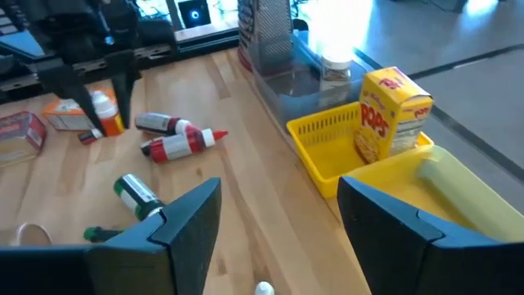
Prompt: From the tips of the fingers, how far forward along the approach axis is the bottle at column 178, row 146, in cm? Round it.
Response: about 28 cm

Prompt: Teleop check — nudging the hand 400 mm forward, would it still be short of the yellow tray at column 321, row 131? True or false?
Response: false

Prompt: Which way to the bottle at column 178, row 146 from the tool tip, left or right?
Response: left

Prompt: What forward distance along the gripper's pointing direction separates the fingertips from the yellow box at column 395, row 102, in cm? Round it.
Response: about 18 cm

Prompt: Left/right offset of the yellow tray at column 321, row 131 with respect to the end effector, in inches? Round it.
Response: right: 3 in

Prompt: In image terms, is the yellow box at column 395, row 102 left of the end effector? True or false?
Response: false

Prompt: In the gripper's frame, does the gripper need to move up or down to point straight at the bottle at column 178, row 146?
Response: down

